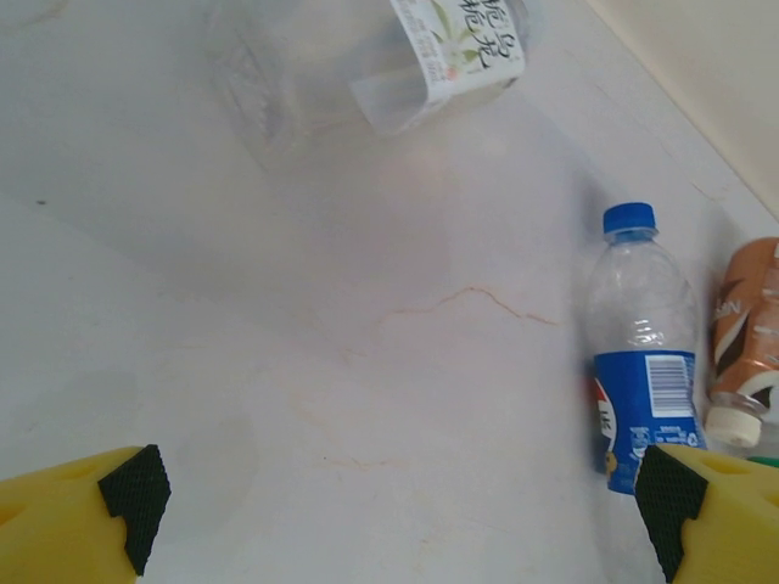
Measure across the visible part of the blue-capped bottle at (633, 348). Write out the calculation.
True size ≈ 5.9 cm
Endpoints: (594, 353), (697, 340)
Size in pixels = √((697 − 594)² + (353 − 340)²) = 104 px
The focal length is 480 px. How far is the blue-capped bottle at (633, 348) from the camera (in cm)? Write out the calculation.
Distance = focal length × true size ÷ size in pixels = 480 × 5.9 ÷ 104 = 27.2 cm
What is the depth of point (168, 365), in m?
0.18
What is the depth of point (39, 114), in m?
0.17
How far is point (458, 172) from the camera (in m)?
0.28
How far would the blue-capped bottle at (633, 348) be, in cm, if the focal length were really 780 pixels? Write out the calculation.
Distance = focal length × true size ÷ size in pixels = 780 × 5.9 ÷ 104 = 44.2 cm
